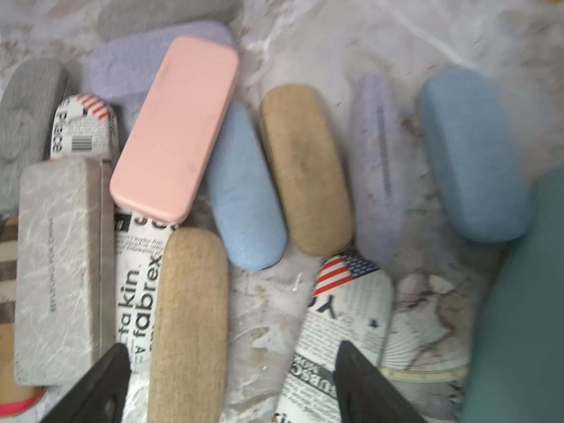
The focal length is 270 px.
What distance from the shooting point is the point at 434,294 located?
0.815ft

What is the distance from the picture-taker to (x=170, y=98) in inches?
8.90

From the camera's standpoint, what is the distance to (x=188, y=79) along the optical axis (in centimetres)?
23.3

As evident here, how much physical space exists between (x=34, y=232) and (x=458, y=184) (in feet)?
1.177

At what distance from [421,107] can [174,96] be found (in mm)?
246

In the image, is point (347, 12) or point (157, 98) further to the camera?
point (347, 12)

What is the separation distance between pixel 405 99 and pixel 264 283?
0.236 m

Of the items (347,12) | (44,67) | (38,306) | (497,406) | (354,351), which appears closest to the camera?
(354,351)

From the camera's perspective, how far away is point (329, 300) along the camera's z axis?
0.241 metres

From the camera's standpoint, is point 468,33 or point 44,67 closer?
point 44,67

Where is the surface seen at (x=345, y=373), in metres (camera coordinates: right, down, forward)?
(0.019, 0.047, 0.094)

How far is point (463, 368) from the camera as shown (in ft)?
0.793

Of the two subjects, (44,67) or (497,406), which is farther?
(44,67)

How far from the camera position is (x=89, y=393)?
6.4cm

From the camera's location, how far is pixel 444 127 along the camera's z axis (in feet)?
0.924

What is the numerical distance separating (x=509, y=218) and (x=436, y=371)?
133mm

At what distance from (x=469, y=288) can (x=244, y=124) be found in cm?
25.0

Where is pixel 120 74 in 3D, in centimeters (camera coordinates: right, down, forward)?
(-16.9, -13.4, 25.6)

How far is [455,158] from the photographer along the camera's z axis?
0.275 m

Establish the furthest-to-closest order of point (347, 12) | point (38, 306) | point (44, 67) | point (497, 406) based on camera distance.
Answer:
point (347, 12) > point (44, 67) > point (497, 406) > point (38, 306)

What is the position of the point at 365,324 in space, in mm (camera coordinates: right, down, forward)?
(62, 83, 235)

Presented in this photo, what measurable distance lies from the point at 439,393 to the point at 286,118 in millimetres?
239

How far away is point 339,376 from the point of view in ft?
0.323
